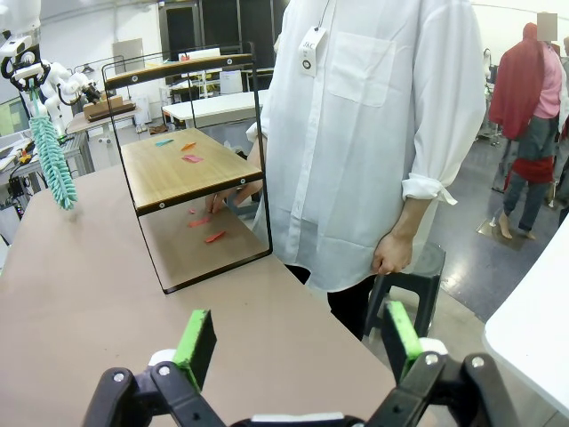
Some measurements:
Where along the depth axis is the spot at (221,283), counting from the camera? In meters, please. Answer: 0.518 meters
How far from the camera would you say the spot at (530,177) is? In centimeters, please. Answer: 162.2 centimeters
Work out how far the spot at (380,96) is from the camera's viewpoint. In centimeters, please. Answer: 47.5 centimeters
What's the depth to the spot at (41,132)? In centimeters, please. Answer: 66.1 centimeters
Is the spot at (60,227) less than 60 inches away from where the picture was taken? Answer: yes
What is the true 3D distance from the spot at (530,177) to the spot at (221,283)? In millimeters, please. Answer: 2061 millimeters
